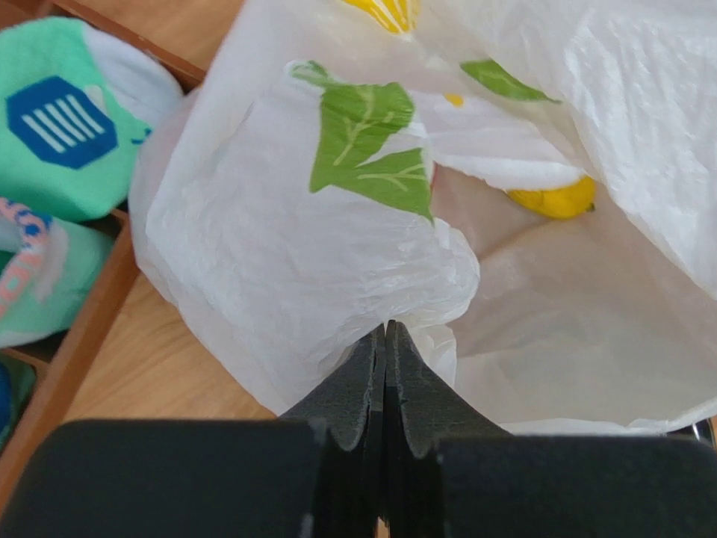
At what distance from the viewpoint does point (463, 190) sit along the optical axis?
32.2 cm

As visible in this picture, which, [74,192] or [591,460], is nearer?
[591,460]

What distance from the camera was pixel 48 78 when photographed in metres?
0.26

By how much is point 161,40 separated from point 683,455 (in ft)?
1.16

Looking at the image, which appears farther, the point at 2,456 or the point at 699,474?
the point at 2,456

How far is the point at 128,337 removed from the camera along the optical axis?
30.3 centimetres

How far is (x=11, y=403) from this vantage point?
26.6 cm

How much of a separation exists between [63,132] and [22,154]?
0.075ft

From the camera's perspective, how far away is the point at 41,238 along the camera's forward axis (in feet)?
0.69

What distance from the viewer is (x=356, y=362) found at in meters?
0.11

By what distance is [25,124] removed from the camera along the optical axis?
245 millimetres

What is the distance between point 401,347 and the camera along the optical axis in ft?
0.40

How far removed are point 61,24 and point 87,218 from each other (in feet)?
0.32

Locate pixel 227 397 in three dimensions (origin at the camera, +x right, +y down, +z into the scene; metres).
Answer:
(-0.082, 0.081, 0.312)

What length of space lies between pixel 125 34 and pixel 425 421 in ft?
0.89

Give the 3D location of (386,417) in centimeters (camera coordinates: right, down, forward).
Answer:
(0.5, 2.7, 8.7)

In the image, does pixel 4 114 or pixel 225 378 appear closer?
pixel 4 114
